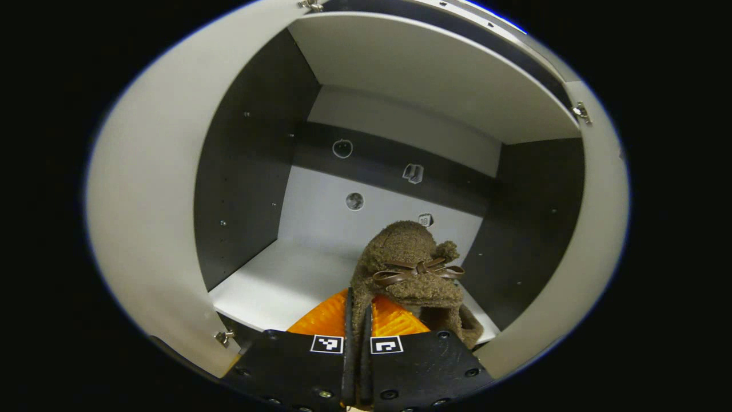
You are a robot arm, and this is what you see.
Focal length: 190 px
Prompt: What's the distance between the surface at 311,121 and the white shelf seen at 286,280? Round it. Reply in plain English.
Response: In the real scene, the surface at 311,121 and the white shelf seen at 286,280 are separated by 37 cm, point to point.

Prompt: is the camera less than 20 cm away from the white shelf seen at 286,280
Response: no

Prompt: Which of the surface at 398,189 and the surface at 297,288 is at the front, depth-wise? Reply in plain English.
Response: Checking the surface at 398,189 against the surface at 297,288, the one with less depth is the surface at 297,288.

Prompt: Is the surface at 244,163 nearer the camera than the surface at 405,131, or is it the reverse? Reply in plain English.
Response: Between the surface at 244,163 and the surface at 405,131, the one closer to the camera is the surface at 244,163.

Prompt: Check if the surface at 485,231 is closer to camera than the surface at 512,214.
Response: no

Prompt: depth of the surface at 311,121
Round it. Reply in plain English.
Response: From the lens, the surface at 311,121 is about 35 cm away.

